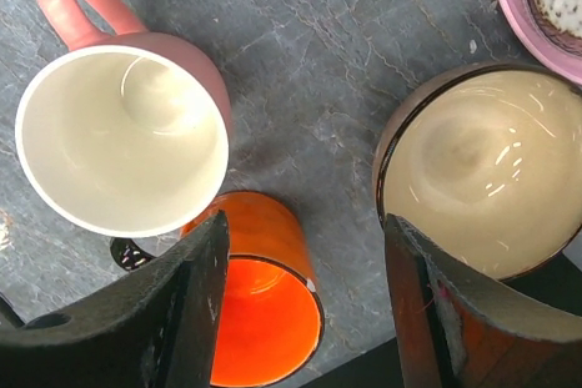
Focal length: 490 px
the pink mug at (x=124, y=120) left-right relation to gripper: Left
gripper lateral delta to the orange mug at (x=271, y=316): Left 0.9 inches
the orange mug at (x=271, y=316) distance from viewpoint: 12.2 inches
